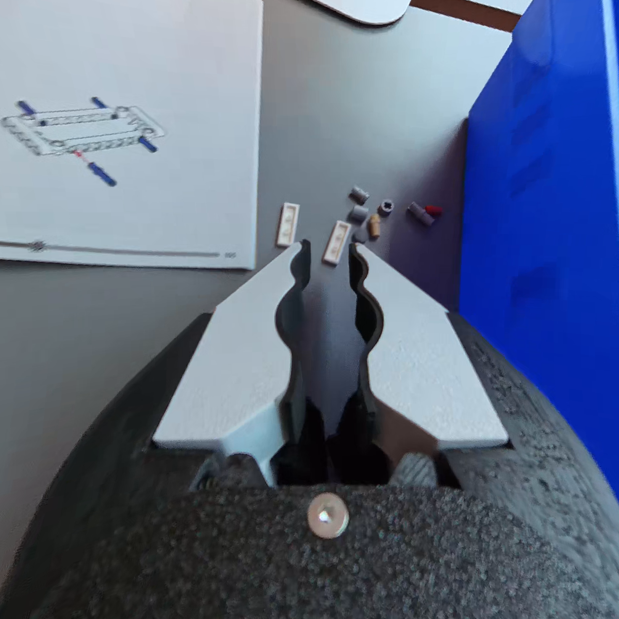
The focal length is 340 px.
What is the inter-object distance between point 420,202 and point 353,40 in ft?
0.384

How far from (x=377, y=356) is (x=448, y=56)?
237 mm

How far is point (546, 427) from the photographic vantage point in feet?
0.211

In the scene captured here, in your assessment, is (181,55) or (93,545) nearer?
(93,545)

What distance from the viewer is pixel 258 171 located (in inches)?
7.13

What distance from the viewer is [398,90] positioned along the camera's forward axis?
20.0 centimetres

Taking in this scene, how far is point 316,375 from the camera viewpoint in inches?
6.62

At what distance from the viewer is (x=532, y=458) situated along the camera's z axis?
2.37 inches

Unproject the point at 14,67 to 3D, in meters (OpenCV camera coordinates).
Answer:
(-0.140, -0.117, 0.164)

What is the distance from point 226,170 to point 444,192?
0.414 feet

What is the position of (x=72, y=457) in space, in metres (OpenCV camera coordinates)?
(-0.042, 0.026, 0.067)

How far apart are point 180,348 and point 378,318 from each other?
51 mm

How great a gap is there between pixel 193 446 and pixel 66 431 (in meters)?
0.120

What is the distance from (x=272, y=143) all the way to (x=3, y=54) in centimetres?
13.0

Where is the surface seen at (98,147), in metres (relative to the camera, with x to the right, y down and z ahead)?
(-0.104, -0.081, 0.170)

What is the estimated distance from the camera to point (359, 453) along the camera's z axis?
0.534 ft

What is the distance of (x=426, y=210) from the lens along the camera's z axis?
18.4cm

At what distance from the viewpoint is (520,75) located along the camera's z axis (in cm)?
14.0

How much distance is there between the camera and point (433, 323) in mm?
89

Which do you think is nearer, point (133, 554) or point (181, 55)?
point (133, 554)
